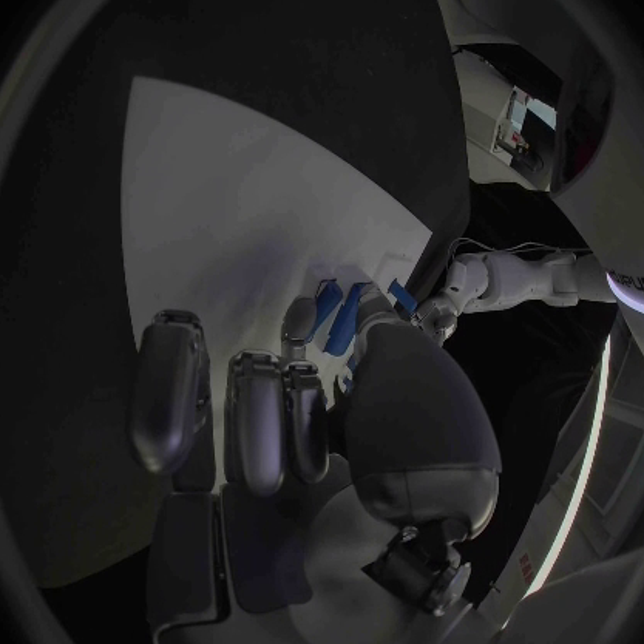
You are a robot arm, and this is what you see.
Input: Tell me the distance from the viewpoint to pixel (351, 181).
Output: Looks like 133 mm.
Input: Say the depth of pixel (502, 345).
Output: It's roughly 801 mm from the lens.
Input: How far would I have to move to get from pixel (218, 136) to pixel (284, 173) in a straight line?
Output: Straight line: 39 mm.
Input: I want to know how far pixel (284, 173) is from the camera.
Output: Estimated at 97 mm.
